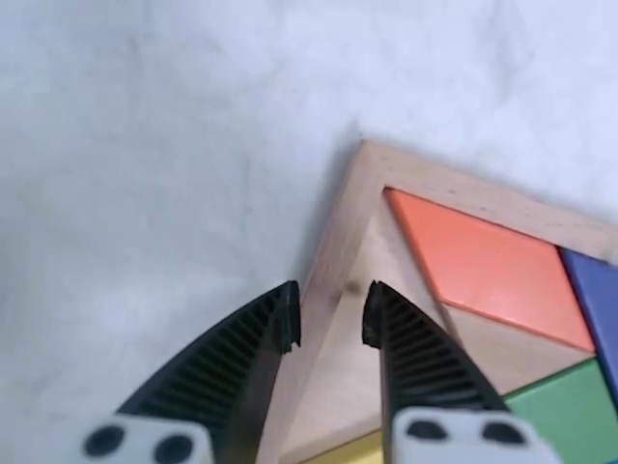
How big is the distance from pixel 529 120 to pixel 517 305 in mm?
51

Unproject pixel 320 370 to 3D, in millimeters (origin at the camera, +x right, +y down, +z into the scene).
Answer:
(0, 42, 131)

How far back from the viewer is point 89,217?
12.4 centimetres

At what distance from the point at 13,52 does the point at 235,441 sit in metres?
0.11

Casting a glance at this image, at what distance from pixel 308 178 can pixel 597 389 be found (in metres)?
0.10

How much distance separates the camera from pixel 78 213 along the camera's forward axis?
124mm

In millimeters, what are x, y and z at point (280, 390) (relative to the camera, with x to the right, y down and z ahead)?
(-11, 47, 129)

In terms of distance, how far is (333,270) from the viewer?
0.12 meters

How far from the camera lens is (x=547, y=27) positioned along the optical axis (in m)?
0.12

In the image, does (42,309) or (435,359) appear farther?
(42,309)

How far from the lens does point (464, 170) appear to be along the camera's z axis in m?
0.12

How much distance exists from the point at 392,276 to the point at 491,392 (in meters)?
0.05

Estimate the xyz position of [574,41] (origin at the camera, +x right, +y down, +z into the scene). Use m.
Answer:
(0.068, -0.051, 0.116)

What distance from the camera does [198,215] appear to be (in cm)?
12.4

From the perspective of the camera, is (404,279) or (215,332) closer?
(215,332)

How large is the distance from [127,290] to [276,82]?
0.242 ft

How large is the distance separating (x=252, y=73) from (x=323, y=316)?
0.07m

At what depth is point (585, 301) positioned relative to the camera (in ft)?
0.39

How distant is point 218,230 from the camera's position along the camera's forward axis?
125 mm

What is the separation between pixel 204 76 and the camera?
11.7cm

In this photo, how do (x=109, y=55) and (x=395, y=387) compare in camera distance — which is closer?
(x=395, y=387)
